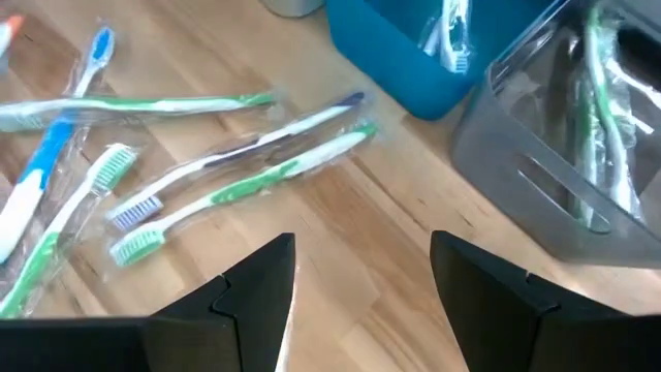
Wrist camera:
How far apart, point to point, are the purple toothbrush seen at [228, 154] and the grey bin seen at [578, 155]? 0.231 metres
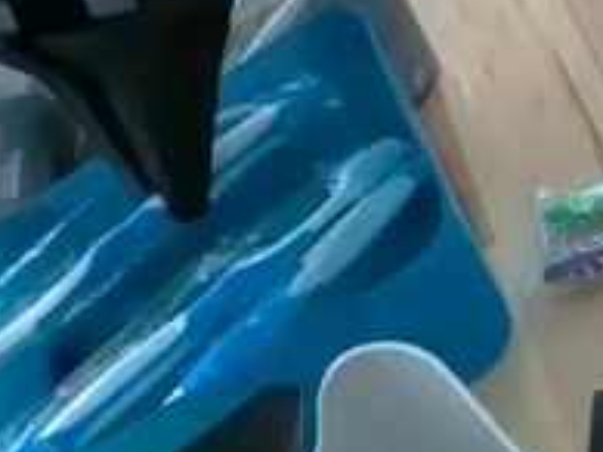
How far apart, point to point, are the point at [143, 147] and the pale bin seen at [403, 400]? 0.115 metres
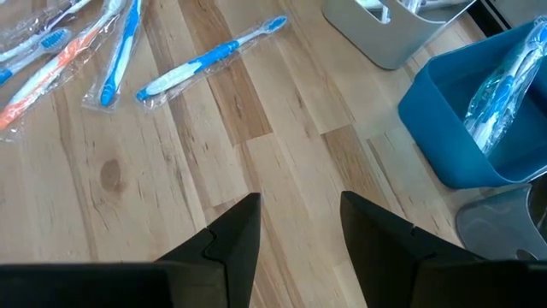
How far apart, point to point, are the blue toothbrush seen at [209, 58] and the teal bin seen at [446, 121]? 0.236 metres
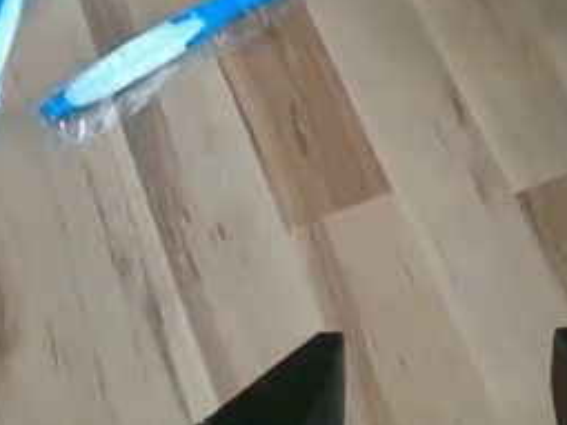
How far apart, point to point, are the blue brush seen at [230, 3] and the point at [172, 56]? 0.033 metres
